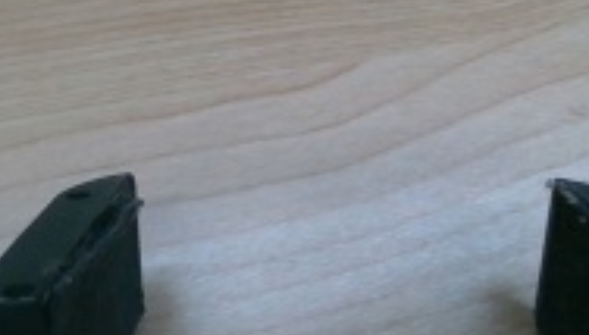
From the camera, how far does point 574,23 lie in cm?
14.0

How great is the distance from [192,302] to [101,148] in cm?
3.4

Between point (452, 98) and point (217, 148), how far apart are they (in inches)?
1.78

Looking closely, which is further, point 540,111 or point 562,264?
point 540,111

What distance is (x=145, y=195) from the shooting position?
11.7cm

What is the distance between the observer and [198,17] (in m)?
0.139

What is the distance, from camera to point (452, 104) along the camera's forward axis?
0.129 metres

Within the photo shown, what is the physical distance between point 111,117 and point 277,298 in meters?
0.047

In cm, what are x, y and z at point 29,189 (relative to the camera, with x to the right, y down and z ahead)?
(-4.6, 0.4, 11.7)

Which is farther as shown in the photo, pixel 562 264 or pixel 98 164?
pixel 98 164

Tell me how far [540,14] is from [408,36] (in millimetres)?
28

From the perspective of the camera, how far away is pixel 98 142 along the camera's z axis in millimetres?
123

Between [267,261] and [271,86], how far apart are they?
36mm

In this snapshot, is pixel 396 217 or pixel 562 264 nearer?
pixel 562 264

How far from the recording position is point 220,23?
138 millimetres

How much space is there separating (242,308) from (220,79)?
46 millimetres

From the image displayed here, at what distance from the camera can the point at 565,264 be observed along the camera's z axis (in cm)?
8.7

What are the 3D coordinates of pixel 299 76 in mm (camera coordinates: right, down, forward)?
(1, -17, 131)

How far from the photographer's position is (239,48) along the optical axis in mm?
135

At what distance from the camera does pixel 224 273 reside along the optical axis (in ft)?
0.361

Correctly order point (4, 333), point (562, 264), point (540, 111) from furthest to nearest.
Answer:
point (540, 111) > point (562, 264) > point (4, 333)

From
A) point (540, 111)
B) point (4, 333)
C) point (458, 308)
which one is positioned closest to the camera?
point (4, 333)

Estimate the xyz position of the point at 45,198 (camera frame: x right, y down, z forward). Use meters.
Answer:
(-0.043, 0.005, 0.116)
